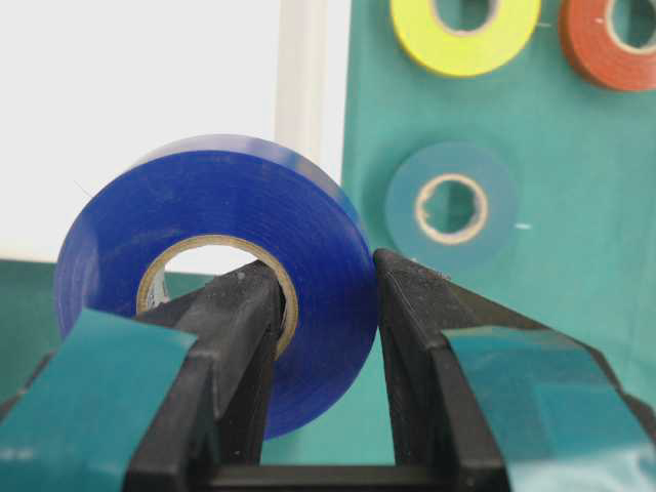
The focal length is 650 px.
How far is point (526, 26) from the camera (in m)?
0.339
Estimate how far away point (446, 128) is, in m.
0.367
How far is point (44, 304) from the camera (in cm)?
39.1
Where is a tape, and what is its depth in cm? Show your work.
Position in the image: (454, 53)
Edge pixels: (398, 38), (529, 38)
Apparent size = 529 − 398 = 131 px
Real size ≈ 6.8 cm
Distance = focal length × real size ÷ apparent size = 650 × 6.8 ÷ 131 = 33.7 cm
